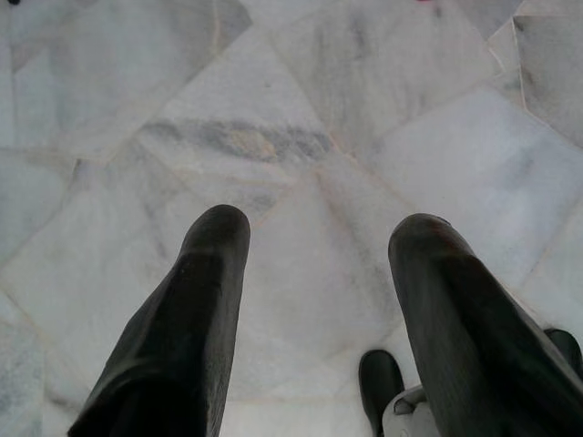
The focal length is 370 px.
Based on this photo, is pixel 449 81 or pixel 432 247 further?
pixel 449 81

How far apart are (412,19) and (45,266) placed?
0.887 meters

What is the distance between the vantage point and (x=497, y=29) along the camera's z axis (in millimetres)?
744

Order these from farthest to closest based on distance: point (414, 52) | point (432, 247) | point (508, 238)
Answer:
1. point (414, 52)
2. point (508, 238)
3. point (432, 247)

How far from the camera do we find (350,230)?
67.3 cm

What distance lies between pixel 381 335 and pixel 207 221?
59.5 cm

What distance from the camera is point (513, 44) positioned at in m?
0.735

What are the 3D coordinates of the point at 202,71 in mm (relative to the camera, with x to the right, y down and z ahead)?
(-194, -313, 784)

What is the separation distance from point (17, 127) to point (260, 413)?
2.592 feet

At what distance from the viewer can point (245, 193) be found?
706 millimetres

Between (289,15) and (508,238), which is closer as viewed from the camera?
(508,238)

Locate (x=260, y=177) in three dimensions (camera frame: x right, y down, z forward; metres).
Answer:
(-0.065, -0.078, 0.711)

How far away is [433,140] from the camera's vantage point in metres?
0.700

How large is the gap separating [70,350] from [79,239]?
0.205 metres

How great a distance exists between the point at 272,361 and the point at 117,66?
0.713 meters

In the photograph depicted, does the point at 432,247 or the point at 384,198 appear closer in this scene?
the point at 432,247

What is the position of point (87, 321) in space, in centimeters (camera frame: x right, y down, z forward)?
(-38.1, 19.0, 68.3)

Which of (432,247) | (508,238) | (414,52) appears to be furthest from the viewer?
(414,52)

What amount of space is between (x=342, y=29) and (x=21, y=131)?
0.731m

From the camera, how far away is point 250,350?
2.109 feet

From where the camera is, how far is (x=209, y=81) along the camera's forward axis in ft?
2.543

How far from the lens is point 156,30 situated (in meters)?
0.835

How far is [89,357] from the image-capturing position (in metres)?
0.669
